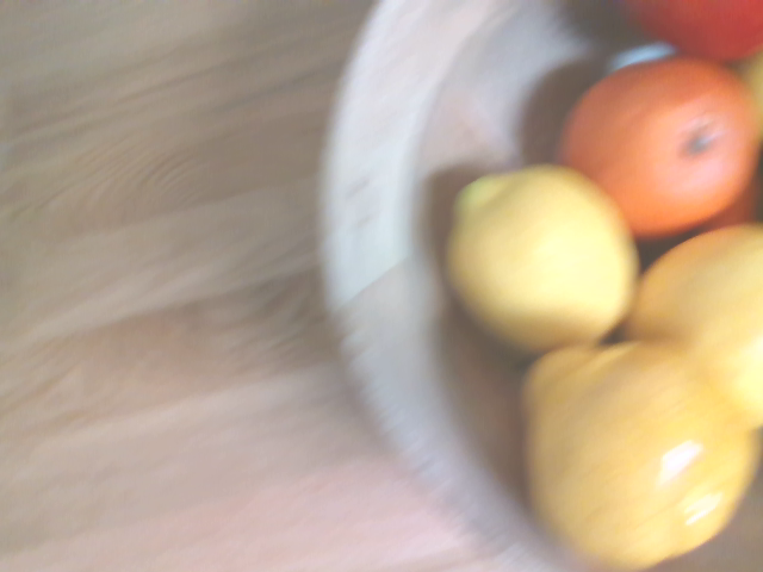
The lemon seen at (x=544, y=261) is how far from the camera?
Answer: 29.8 centimeters.
Please check if the lemon seen at (x=544, y=261)'s width goes beyond 4 centimeters. Answer yes or no.
Answer: Yes.
Set the gripper width for the orange seen at (x=663, y=131): how wide is it?
Answer: 7.9 centimeters.
